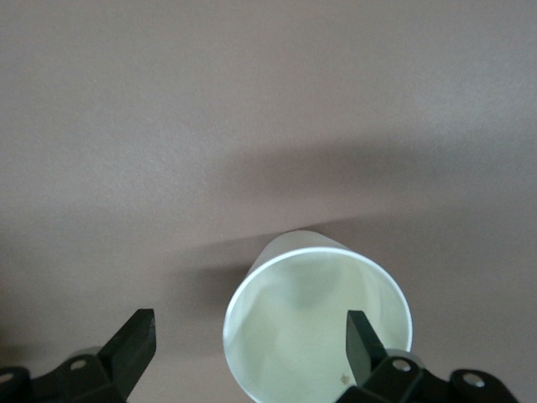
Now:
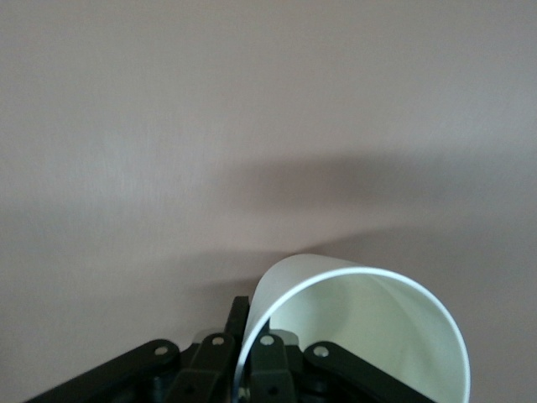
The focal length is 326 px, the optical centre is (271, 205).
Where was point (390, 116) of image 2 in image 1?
[411, 52]
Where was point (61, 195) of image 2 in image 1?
[104, 145]
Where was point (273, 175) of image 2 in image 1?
[302, 115]
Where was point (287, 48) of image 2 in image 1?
out of view
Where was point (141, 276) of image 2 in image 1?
[183, 218]
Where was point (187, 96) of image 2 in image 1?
[217, 44]
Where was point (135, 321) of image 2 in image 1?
[179, 262]
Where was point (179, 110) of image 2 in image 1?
[210, 57]
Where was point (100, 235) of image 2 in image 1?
[142, 182]
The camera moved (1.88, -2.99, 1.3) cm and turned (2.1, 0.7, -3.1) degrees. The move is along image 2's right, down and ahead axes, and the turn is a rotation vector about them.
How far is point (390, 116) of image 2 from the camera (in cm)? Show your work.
Same point in image 1: (411, 52)
Lens distortion: small
Corrected for the turn = (411, 52) rotated by (-2.1, -0.7, 3.1) degrees = (412, 75)
Shift in y = 75 - 116 = -41 px
Pixels from centre = 75 - 205 = -130 px
Depth = (focal length · move down - pixels from centre · move ahead) / shift = (326 · (-2.99) - (-130) · 1.3) / (-41) = (-974.74 - (-169)) / (-41) = -805.74 / (-41) = 19.7 cm
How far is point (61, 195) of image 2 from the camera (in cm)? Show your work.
Same point in image 1: (104, 145)
Lens distortion: small
Corrected for the turn = (104, 145) rotated by (-2.1, -0.7, 3.1) degrees = (103, 148)
Shift in y = 148 - 195 = -47 px
Pixels from centre = 148 - 205 = -57 px
Depth = (focal length · move down - pixels from centre · move ahead) / shift = (326 · (-2.99) - (-57) · 1.3) / (-47) = (-974.74 - (-74.1)) / (-47) = -900.64 / (-47) = 19.2 cm
